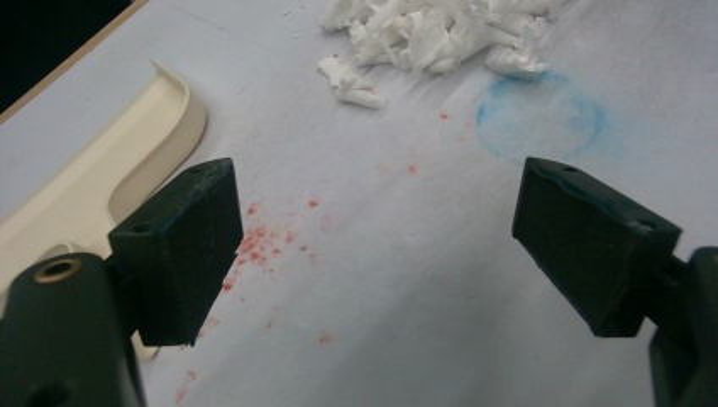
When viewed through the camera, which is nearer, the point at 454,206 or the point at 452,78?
the point at 454,206

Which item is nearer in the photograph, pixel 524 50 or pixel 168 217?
pixel 168 217

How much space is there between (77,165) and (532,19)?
0.948 ft

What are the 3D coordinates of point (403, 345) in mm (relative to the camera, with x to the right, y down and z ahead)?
(15, 47, 121)

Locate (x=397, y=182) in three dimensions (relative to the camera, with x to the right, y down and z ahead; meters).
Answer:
(0.016, -0.009, 0.154)

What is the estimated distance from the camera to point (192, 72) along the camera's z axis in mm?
259

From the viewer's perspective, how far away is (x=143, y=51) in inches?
12.01

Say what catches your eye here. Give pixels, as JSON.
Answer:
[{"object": "blue ring stain", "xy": [542, 116]}]

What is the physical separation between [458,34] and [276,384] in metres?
0.168

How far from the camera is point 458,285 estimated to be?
4.92 inches

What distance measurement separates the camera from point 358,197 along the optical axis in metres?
0.156

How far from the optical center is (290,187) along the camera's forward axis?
172 mm

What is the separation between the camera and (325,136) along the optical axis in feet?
0.594

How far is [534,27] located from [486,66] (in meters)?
0.027

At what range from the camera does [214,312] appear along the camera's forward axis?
15.3 centimetres

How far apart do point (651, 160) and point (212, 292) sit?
0.143 meters

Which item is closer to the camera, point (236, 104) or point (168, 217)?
point (168, 217)

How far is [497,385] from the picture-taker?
10.7 cm
